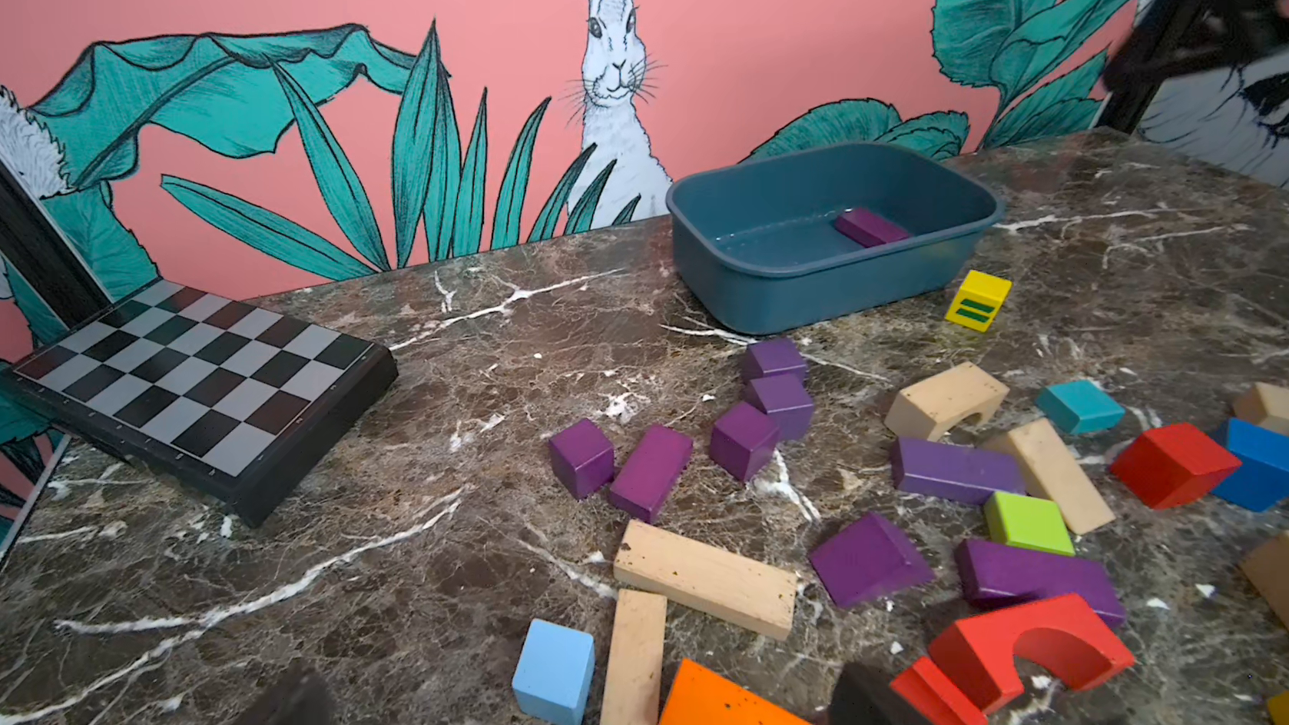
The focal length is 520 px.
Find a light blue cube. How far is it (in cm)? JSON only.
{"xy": [551, 674], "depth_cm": 22.1}
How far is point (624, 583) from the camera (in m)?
0.278
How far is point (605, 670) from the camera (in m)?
0.249
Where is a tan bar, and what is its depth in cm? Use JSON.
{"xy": [632, 686], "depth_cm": 23.1}
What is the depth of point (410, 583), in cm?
28.8
